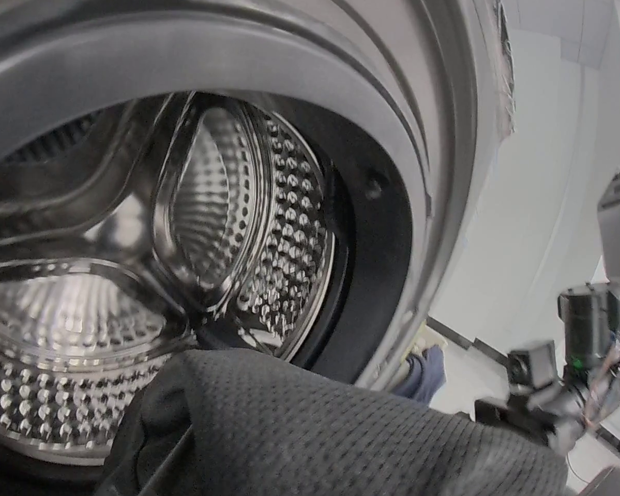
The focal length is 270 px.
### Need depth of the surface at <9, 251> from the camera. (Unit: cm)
18.7 cm

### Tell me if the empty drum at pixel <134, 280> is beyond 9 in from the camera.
yes

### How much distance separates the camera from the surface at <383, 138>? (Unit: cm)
10.2 cm

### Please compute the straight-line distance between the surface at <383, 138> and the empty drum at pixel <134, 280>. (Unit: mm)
366 mm

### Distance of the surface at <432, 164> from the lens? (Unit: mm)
174 mm

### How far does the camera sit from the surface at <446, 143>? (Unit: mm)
175 mm

